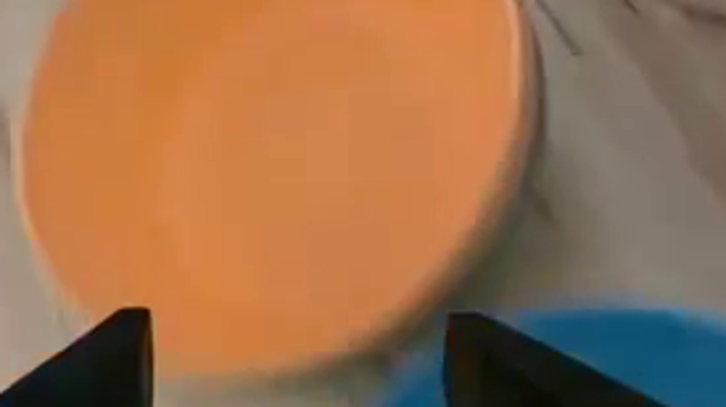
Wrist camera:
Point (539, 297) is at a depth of 30.3 cm.
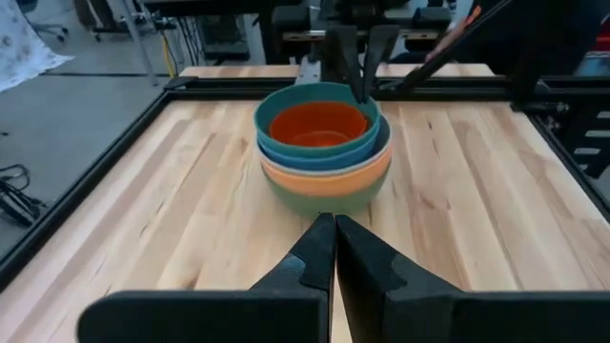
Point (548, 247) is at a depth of 36.0 cm.
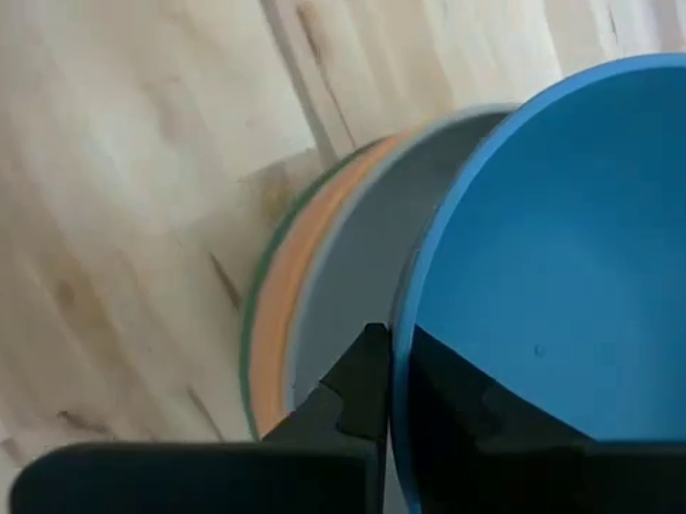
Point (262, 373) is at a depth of 13.6 cm.
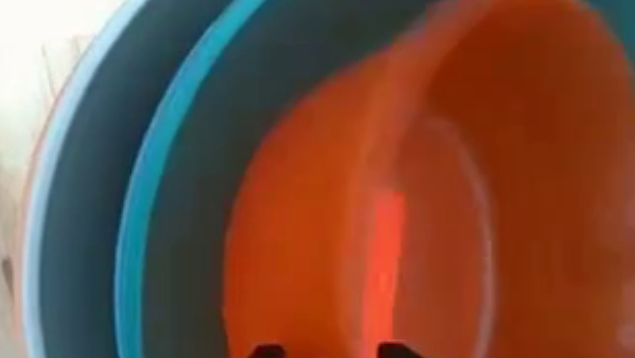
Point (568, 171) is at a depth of 16.5 cm.
